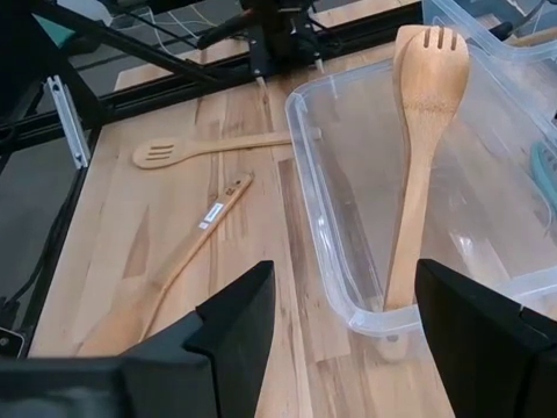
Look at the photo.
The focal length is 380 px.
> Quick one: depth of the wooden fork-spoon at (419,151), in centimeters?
32.3
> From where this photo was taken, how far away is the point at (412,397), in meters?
0.307
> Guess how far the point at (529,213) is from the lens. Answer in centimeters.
37.5
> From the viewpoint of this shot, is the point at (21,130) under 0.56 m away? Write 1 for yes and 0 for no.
0
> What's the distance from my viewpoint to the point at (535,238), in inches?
14.0
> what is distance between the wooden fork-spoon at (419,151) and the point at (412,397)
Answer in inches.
8.4
